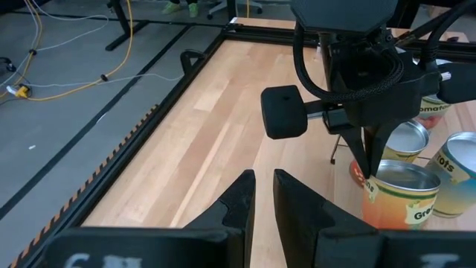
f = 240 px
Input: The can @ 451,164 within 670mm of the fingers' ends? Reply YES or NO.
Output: YES
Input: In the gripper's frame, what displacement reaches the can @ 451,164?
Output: right by 233mm, down by 68mm, forward by 152mm
